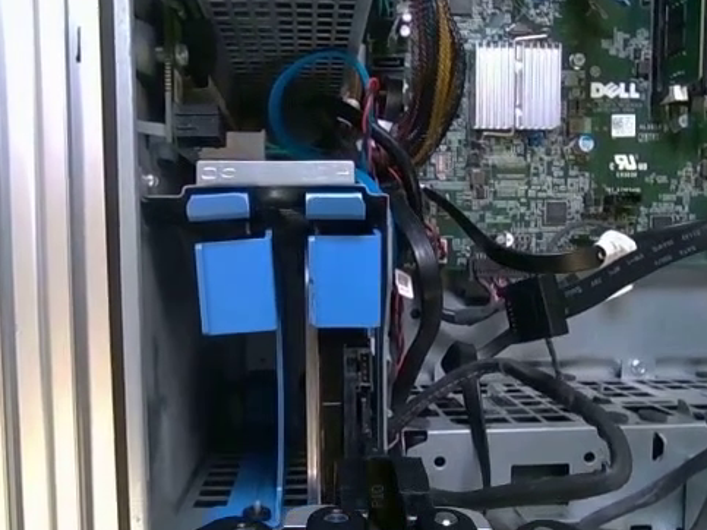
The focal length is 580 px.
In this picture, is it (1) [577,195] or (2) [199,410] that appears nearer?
(2) [199,410]

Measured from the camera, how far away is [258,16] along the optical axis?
0.19 metres

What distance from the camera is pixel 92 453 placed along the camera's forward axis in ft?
1.01

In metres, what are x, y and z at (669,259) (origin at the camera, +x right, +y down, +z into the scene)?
(0.087, -0.001, 0.162)

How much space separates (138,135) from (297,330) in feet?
0.24

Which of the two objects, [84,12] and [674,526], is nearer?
[674,526]

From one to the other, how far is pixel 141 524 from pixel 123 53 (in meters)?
0.12

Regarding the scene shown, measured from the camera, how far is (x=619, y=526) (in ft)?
0.74

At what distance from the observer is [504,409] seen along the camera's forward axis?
256mm

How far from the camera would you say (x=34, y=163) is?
30.5 centimetres

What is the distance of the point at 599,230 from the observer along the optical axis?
1.020 feet

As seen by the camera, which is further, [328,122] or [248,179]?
[328,122]

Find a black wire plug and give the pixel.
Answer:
[393,483]

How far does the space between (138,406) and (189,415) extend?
0.230ft

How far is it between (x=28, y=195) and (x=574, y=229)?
11.44 inches

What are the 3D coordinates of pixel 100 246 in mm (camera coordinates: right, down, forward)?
(-137, -10, 309)

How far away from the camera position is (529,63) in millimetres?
299

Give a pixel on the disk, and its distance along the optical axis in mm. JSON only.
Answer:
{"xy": [338, 401], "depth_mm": 170}

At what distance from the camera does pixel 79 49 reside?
0.31m
